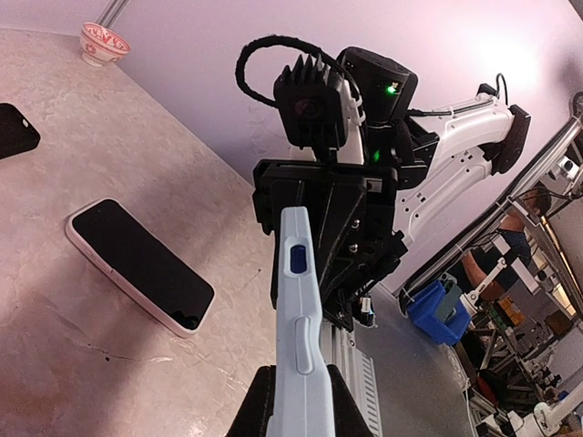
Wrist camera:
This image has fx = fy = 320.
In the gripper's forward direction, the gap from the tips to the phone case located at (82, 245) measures 0.134m.
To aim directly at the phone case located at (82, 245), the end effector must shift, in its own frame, down.
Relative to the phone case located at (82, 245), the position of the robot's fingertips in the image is lower.
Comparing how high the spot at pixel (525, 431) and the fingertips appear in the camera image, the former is lower.
